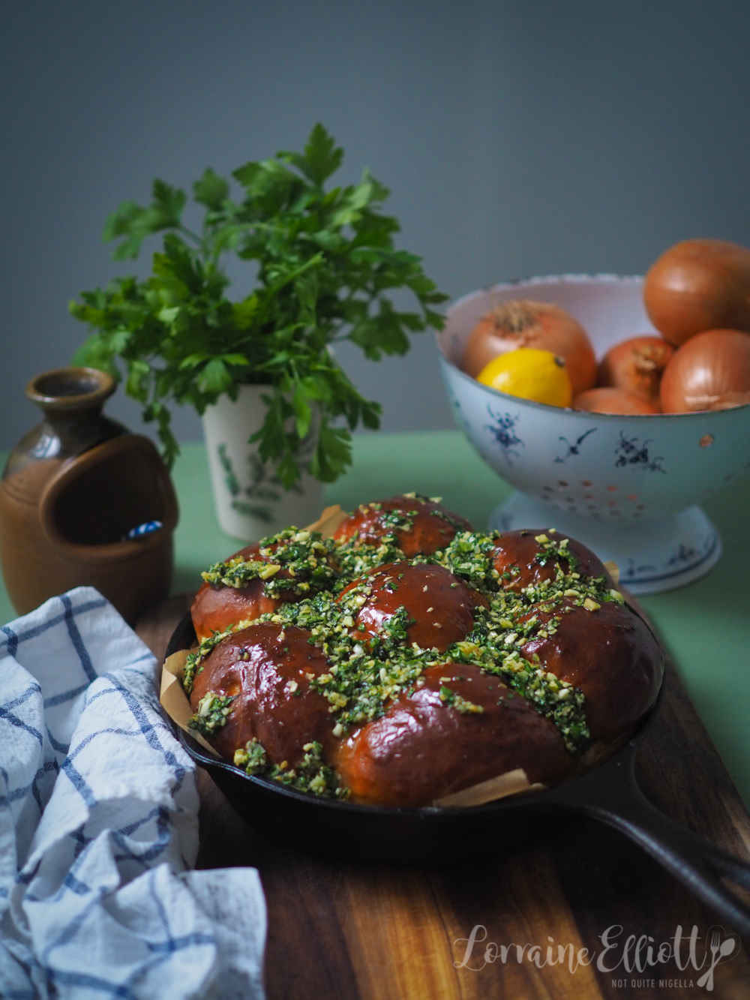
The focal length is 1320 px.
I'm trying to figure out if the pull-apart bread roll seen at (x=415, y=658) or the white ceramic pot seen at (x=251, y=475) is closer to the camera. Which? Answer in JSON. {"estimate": "pull-apart bread roll"}
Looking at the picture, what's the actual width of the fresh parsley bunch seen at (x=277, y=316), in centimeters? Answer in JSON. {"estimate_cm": 23}
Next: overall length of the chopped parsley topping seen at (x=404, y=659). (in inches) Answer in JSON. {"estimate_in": 9}
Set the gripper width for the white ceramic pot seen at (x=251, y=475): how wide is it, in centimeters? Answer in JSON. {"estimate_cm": 8}
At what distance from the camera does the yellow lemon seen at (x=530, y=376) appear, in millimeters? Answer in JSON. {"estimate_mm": 869}
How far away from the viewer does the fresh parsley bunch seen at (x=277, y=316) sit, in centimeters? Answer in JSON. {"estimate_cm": 87}
